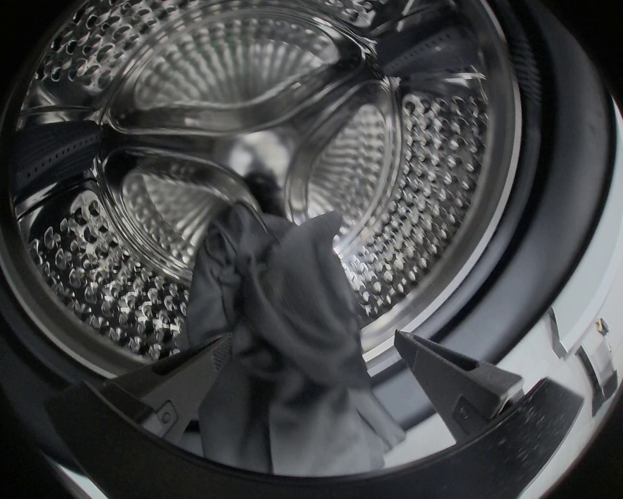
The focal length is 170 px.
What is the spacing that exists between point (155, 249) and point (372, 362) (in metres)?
0.329

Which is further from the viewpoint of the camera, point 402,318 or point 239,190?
point 239,190

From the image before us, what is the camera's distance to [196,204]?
0.677 ft

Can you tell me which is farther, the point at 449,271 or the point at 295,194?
the point at 295,194

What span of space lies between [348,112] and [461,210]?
0.205 meters

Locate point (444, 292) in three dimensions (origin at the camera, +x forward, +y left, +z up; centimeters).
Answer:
(11.9, -11.5, -3.8)

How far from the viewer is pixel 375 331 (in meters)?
0.152

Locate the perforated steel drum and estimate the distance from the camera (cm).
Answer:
(422,163), 21.5 cm

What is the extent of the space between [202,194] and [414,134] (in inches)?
12.94

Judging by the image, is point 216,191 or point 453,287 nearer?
point 453,287

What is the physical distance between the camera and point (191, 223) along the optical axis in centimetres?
21.8

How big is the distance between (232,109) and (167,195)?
14.6 centimetres

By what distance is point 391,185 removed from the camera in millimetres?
288

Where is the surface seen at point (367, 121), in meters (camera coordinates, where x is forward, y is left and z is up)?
(0.228, -0.094, 0.210)

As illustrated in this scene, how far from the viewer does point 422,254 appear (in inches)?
8.82

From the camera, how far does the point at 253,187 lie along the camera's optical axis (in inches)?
8.05

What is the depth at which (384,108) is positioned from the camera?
0.690 feet

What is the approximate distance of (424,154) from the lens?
20.6 cm
